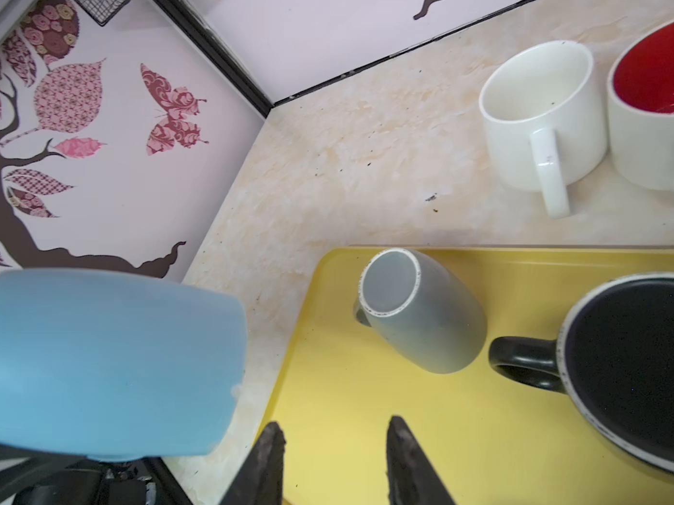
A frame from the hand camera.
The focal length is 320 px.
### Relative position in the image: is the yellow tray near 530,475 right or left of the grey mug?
right

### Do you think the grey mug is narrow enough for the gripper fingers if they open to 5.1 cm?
No.

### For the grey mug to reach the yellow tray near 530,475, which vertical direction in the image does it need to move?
down

